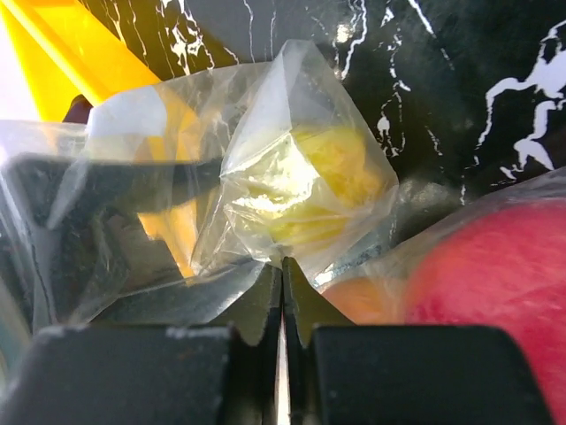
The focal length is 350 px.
How much further from the camera does the spot at [384, 133] appear to be than the spot at [228, 319], in cm?
7.2
How far off is the spot at [525, 17] from whoever took this picture, in cm?
10.1
Tell me the distance between the spot at [491, 89] and the spot at [525, 17]. I need it in cm.
2.2
What is the depth value of the spot at [491, 89], in cm?
11.6
